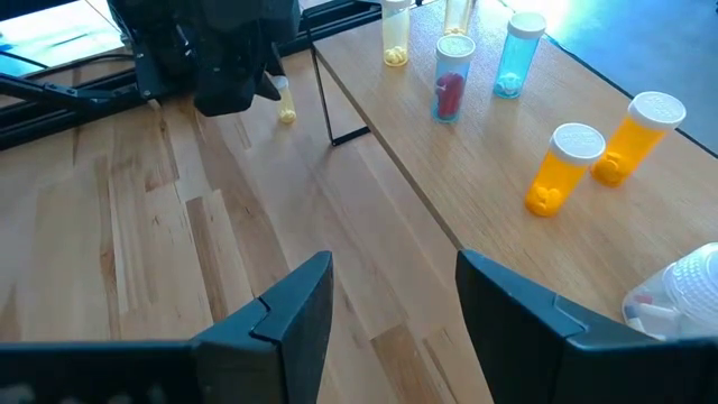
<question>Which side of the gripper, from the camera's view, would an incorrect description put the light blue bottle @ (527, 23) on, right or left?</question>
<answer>Left.</answer>
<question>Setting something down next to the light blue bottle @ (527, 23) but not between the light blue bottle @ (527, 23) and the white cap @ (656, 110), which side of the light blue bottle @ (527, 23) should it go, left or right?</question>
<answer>Left.</answer>
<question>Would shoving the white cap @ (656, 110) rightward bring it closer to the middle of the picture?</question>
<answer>No.</answer>
